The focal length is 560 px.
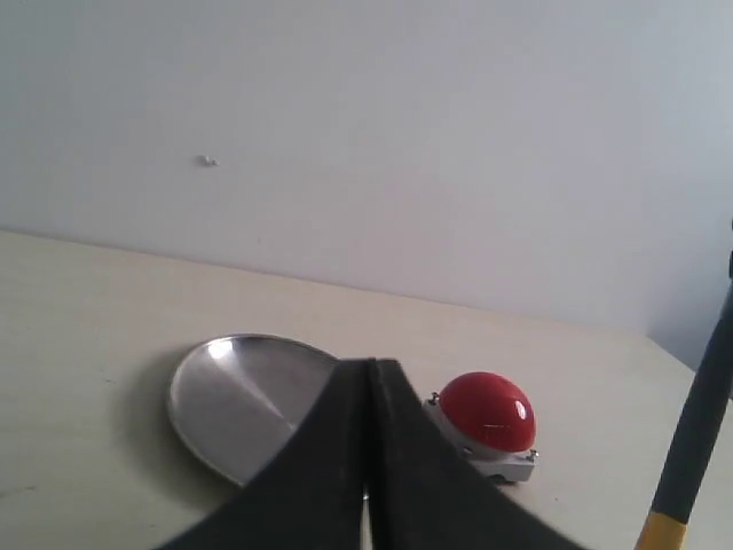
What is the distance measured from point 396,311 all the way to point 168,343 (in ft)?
1.093

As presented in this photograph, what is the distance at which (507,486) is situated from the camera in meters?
0.509

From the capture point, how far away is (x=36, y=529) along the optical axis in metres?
0.316

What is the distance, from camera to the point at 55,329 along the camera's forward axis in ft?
1.559

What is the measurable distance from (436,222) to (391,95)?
19.5 cm

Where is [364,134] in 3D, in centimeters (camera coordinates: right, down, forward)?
(0.1, -13.7, 67.2)

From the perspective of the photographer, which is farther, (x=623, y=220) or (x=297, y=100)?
(x=623, y=220)

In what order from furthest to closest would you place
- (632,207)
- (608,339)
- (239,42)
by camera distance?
(608,339), (632,207), (239,42)

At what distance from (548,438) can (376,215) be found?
33.0 cm

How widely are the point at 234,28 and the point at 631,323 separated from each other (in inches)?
33.64

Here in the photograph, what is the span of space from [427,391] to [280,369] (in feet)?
0.562

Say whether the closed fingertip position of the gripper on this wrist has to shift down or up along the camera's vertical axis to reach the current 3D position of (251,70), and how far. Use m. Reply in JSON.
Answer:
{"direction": "up", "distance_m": 0.219}

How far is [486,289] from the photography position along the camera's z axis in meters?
0.867

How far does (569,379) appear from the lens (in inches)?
30.34

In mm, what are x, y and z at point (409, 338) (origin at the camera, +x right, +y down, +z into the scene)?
(56, 111, 702)

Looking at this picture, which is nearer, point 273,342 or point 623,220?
point 273,342

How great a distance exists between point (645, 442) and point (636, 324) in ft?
1.338

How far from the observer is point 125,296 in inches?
21.89

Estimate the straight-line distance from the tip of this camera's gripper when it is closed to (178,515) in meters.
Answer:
0.299

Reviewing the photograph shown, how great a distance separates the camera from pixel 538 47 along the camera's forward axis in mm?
694

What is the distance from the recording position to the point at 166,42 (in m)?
0.553

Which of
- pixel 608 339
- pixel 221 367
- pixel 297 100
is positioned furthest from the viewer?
pixel 608 339

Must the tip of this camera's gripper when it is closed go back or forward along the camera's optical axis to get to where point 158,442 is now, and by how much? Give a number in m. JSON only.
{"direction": "forward", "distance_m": 0.285}

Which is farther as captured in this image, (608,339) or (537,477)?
(608,339)

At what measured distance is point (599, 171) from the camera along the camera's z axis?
82.8cm

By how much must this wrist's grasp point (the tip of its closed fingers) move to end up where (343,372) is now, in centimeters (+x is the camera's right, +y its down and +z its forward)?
(-0.6, -0.8, -1.3)

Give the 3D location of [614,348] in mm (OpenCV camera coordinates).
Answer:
(419, 167, 952)
